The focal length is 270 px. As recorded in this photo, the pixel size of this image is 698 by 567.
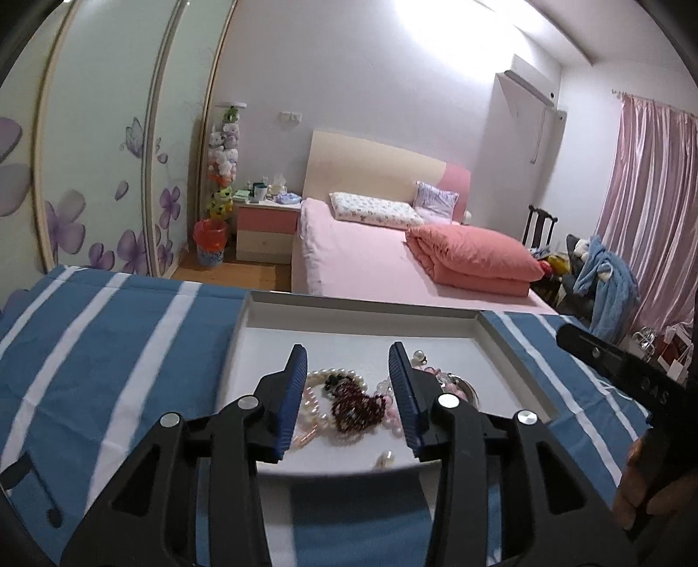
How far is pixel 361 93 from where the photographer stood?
1.754m

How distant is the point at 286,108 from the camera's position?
171.7 centimetres

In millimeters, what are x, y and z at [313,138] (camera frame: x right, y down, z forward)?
(-268, -1105, 1842)

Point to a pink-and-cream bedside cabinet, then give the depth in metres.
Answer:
[266,231], 1.839 metres

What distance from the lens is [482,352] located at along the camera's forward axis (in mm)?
333

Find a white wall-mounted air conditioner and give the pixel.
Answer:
[530, 85]

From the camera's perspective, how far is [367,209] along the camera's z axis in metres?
1.798

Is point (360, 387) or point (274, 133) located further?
point (274, 133)

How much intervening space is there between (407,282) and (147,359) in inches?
42.76

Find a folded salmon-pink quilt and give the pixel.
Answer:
(471, 257)

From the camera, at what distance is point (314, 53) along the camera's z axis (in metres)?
1.515

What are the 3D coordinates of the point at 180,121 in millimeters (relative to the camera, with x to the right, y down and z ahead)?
(-1047, -1009, 1213)

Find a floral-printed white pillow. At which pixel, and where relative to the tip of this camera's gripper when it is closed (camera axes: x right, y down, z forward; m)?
(371, 210), offset (0.160, -0.536, 1.663)

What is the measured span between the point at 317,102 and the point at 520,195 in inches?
90.75

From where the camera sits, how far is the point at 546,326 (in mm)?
444

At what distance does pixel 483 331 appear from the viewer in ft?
1.153

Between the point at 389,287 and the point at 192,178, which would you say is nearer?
the point at 389,287

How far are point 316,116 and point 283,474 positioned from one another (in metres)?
2.187

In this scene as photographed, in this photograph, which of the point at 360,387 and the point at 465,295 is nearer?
the point at 360,387

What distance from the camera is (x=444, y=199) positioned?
214.1 cm

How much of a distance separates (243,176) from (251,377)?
6.757 feet
